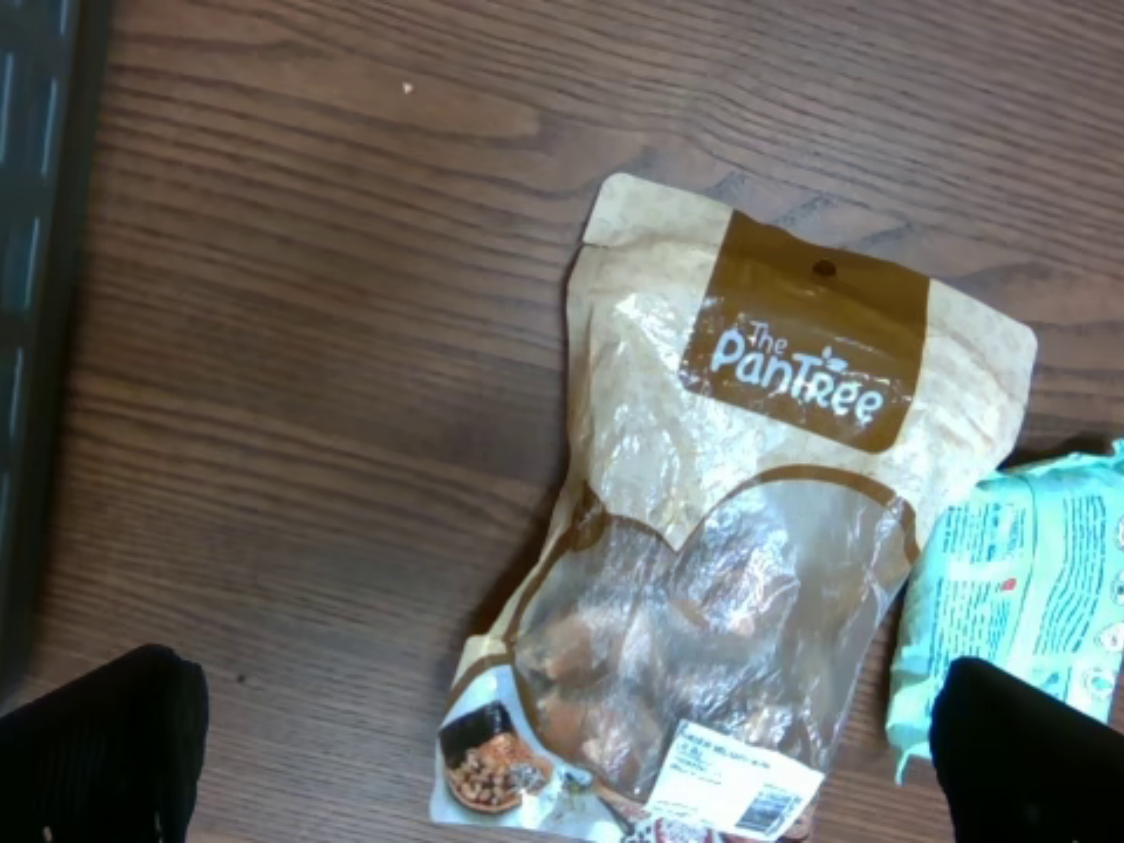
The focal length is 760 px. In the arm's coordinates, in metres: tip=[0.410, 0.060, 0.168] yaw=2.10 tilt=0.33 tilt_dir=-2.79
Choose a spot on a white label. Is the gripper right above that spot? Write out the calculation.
White label: pixel (736, 787)
Where the gripper would land: (527, 454)
Gap right in the image: about 0.069 m
Gap up in the image: about -0.105 m
Image right, in the arm's axes = (cos(yaw), sin(yaw)) = (cos(2.10), sin(2.10)) = (-0.505, 0.863)
Image up, in the arm's axes = (-sin(yaw), cos(yaw)) = (-0.863, -0.505)
Move = gap right * image right + gap up * image up = 0.069 * (-0.505, 0.863) + (-0.105) * (-0.863, -0.505) = (0.056, 0.113) m
Target = tip + move = (0.410, 0.060) + (0.056, 0.113) = (0.466, 0.173) m
Length of the move = sqrt(0.056^2 + 0.113^2) = 0.126 m
Lined up (within 0.02 m)? 0.126 >= 0.02, so no
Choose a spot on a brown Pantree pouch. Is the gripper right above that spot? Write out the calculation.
Brown Pantree pouch: pixel (799, 385)
Where the gripper would land: (527, 454)
Gap right in the image: about 0.083 m
Gap up in the image: about 0.028 m
Image right, in the arm's axes = (cos(yaw), sin(yaw)) = (cos(2.10), sin(2.10)) = (-0.505, 0.863)
Image up, in the arm's axes = (-sin(yaw), cos(yaw)) = (-0.863, -0.505)
Move = gap right * image right + gap up * image up = 0.083 * (-0.505, 0.863) + 0.028 * (-0.863, -0.505) = (-0.066, 0.057) m
Target = tip + move = (0.410, 0.060) + (-0.066, 0.057) = (0.344, 0.117) m
Length of the move = sqrt((-0.066)^2 + 0.057^2) = 0.087 m
Lined up (within 0.02 m)? 0.087 >= 0.02, so no
